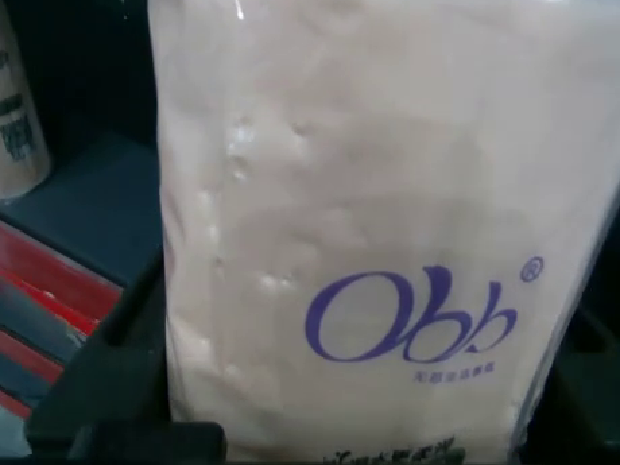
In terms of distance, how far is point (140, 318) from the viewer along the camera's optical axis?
0.290 ft

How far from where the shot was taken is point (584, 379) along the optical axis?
76 millimetres

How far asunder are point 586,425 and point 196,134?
0.07 m

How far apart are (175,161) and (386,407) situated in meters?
0.05

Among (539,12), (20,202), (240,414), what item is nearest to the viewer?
(539,12)

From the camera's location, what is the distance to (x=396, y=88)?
53mm

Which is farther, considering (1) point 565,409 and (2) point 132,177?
(2) point 132,177

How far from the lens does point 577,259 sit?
65mm

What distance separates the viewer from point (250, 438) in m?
0.07

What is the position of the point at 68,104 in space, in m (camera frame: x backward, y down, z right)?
(-0.440, -0.129, -0.243)

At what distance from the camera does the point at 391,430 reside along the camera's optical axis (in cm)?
7.2

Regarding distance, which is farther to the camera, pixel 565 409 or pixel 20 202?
pixel 20 202

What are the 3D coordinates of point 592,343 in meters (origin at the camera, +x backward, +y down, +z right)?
(-0.086, 0.021, 0.054)

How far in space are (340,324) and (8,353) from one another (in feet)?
2.73

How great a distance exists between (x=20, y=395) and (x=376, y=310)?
48.27 inches

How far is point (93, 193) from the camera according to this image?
1.282ft

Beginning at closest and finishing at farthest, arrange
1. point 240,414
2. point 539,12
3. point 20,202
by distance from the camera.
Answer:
point 539,12 < point 240,414 < point 20,202

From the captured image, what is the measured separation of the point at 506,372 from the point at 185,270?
53 mm

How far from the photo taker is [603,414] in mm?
70

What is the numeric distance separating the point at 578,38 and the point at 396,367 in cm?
4.9

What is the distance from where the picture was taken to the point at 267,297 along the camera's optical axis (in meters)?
0.06

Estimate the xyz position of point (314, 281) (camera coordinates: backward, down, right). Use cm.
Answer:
(-6.2, 0.7, 0.1)

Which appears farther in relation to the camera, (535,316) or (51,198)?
(51,198)
